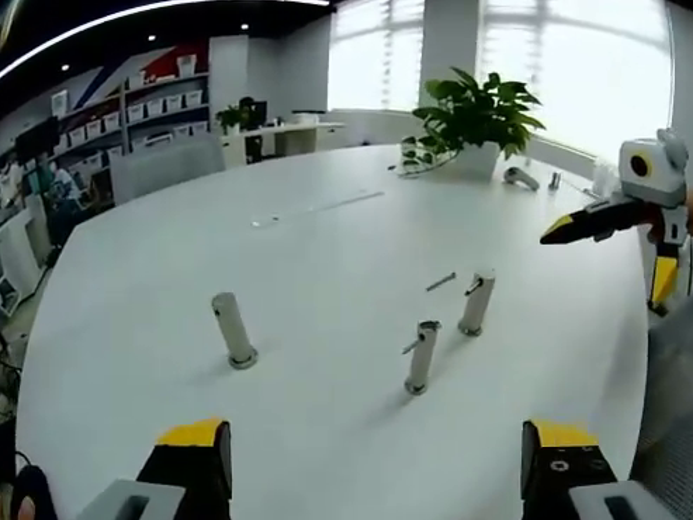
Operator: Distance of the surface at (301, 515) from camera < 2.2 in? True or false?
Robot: False.
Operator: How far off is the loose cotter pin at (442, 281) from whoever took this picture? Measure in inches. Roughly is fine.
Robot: About 13 in.
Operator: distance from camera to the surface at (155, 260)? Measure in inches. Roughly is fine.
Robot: About 16 in.
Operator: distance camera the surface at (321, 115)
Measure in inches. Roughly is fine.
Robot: About 155 in.
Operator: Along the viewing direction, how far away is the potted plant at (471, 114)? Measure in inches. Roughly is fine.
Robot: About 29 in.
